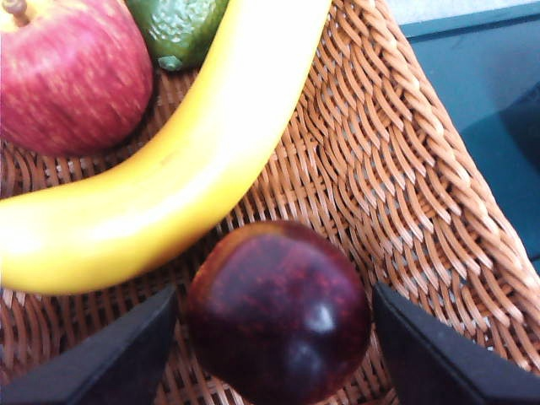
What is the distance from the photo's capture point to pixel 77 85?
12.8 centimetres

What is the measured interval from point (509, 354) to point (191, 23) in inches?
6.73

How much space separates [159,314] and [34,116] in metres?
0.08

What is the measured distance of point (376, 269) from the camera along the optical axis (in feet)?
0.56

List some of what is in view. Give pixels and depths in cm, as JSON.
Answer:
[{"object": "red apple", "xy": [72, 77], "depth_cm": 12.6}, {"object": "green fruit", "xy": [181, 26], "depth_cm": 15.8}, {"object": "yellow banana", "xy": [168, 159], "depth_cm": 13.5}, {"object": "wicker basket", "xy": [405, 168], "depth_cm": 15.3}, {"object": "dark maroon plum", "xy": [278, 312], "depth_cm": 10.4}]

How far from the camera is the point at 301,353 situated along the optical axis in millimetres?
102

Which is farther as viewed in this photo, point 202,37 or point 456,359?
point 202,37

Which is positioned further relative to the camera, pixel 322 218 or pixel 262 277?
pixel 322 218

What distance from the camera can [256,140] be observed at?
0.469 feet

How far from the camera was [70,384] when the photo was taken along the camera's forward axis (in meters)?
0.07

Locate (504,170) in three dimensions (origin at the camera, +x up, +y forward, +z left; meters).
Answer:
(0.018, 0.213, -0.126)

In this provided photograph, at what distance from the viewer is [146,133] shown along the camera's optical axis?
0.589 ft

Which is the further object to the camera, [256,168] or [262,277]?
[256,168]

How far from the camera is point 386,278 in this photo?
16.9 centimetres

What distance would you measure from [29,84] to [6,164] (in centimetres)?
6.7

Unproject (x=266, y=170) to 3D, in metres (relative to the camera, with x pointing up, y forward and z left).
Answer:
(0.016, 0.187, 0.005)

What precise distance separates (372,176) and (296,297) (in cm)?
8.0

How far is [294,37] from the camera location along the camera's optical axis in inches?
5.68
